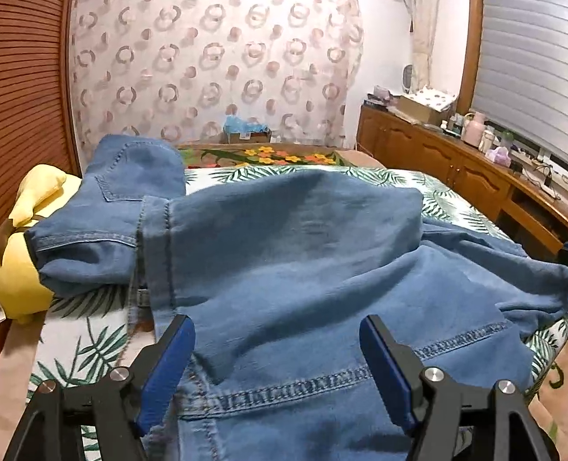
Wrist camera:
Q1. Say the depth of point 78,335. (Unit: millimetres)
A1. approximately 162 mm

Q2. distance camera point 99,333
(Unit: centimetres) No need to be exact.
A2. approximately 17 cm

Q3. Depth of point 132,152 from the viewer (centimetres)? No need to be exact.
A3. approximately 33 cm

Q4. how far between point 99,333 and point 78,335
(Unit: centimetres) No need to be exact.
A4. approximately 2 cm

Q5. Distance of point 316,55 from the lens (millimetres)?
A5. approximately 1801 mm

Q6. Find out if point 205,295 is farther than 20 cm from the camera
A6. nope

